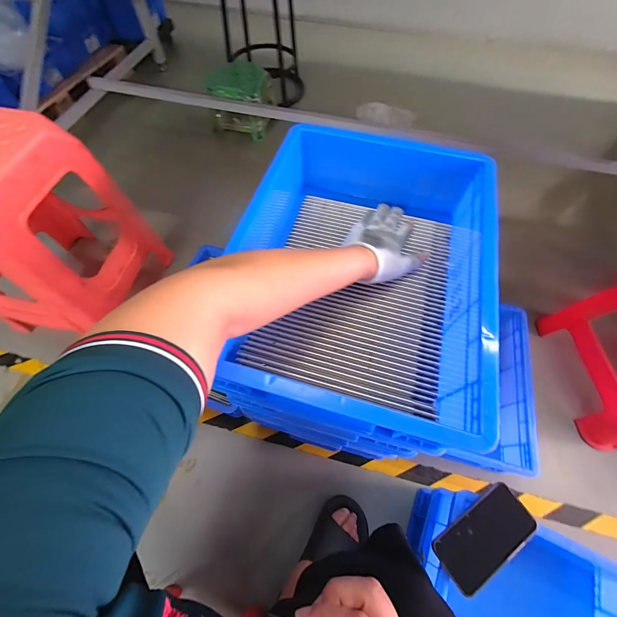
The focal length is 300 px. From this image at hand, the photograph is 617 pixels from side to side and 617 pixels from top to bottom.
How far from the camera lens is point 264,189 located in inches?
15.90

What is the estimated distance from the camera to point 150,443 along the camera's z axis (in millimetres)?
149

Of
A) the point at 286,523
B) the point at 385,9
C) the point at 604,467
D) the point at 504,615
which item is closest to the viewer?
the point at 504,615

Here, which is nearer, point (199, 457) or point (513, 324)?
point (199, 457)

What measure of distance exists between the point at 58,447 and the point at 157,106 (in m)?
1.827

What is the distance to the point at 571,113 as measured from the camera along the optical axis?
4.312 feet

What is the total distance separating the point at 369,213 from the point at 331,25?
65.71 inches

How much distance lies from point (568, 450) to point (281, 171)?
955 mm

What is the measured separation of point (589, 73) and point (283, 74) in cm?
136.3

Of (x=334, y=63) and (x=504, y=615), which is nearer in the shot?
(x=504, y=615)

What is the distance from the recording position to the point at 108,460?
131 millimetres

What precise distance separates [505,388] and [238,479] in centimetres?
67.3

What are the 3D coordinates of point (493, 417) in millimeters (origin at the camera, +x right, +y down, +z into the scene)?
(162, 96, 259)

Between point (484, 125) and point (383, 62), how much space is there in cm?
63.6

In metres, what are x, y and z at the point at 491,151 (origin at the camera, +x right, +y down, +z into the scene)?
(0.989, -0.849, 1.602)

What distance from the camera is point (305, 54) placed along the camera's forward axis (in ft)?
5.403

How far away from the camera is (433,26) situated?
1.404m

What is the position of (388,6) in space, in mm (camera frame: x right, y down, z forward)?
(378, -1438, 1409)

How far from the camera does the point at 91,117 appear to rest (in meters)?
1.293

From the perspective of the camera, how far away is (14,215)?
0.519 meters

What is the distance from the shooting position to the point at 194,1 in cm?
162.8

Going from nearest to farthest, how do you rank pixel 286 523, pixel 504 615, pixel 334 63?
1. pixel 504 615
2. pixel 286 523
3. pixel 334 63

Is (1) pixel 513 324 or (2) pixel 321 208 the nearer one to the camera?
(2) pixel 321 208
